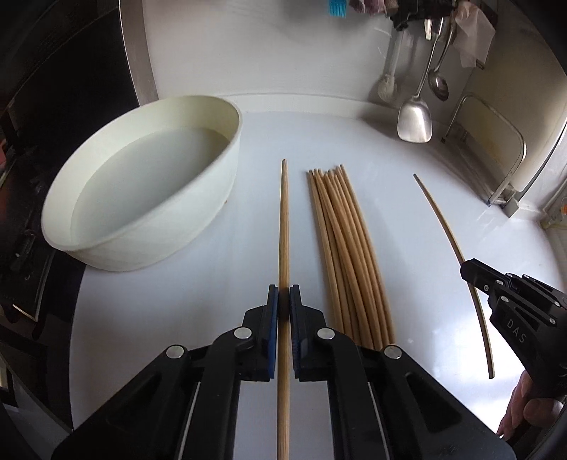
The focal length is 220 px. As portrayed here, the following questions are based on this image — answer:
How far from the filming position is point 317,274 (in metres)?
0.204

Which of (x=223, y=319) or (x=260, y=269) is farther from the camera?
(x=260, y=269)

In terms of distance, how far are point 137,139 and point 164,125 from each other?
57 mm

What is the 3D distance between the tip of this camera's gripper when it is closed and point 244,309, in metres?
0.069

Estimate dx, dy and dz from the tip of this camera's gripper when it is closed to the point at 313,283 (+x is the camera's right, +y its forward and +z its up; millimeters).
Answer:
(29, 68, -10)

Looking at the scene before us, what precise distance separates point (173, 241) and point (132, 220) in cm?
7.5

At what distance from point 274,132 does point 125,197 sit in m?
0.256

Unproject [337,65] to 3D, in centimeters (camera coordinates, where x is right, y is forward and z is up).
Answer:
(10.5, 31.4, 32.8)

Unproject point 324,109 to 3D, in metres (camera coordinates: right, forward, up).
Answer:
(0.086, 0.390, 0.261)

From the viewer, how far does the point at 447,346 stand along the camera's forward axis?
0.158m

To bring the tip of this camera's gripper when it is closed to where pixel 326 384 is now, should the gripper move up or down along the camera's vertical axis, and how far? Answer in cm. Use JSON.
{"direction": "down", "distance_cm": 8.8}

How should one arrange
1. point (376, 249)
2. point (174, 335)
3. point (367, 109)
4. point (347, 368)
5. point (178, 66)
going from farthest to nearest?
point (367, 109) > point (178, 66) > point (376, 249) > point (174, 335) > point (347, 368)

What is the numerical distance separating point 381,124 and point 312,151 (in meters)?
0.221

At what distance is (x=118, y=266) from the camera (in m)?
0.165

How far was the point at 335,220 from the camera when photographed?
22.8 centimetres

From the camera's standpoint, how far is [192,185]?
150 millimetres

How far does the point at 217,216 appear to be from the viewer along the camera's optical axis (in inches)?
9.35

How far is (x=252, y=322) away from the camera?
0.286 ft

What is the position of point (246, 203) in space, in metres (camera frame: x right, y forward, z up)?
(-0.042, 0.249, 0.038)

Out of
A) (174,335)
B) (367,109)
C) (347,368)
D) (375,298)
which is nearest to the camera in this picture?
(347,368)

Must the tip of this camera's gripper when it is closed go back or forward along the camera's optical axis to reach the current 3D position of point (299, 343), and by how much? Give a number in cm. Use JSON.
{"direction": "back", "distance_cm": 5.8}

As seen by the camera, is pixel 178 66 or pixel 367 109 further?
pixel 367 109

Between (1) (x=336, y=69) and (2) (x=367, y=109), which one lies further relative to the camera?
(2) (x=367, y=109)

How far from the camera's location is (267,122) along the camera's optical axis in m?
0.363

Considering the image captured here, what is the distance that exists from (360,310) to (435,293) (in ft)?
0.338

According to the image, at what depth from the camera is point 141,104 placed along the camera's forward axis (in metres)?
0.280

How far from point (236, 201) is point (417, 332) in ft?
0.808
